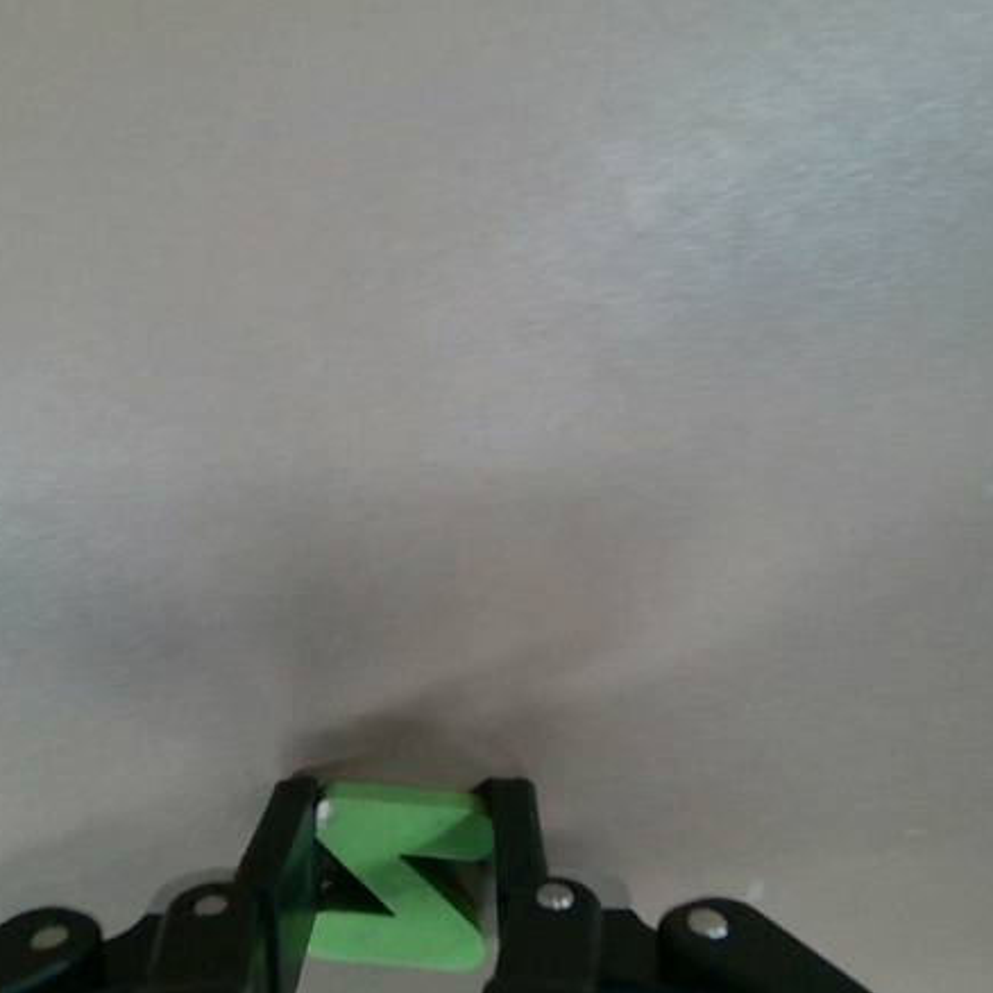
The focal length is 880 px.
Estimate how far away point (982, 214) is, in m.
0.143
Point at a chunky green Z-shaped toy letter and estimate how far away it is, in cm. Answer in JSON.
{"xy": [377, 826], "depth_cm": 14.9}
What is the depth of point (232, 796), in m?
0.159
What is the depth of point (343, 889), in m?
0.155
